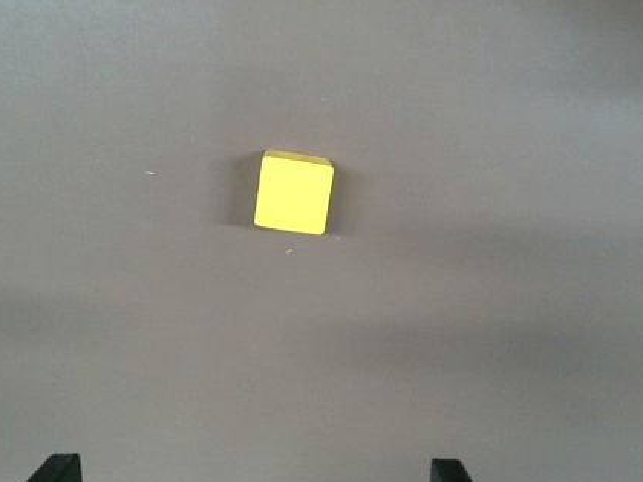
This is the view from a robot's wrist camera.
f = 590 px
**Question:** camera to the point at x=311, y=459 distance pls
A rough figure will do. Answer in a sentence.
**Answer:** The picture puts the point at x=311, y=459 at a depth of 20 inches.

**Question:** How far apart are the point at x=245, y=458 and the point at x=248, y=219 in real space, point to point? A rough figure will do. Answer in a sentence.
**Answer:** The direct distance between the point at x=245, y=458 and the point at x=248, y=219 works out to 8 inches.

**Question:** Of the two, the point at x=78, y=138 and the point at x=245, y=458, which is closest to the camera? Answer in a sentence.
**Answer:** Between the point at x=78, y=138 and the point at x=245, y=458, the one closer to the camera is the point at x=78, y=138.

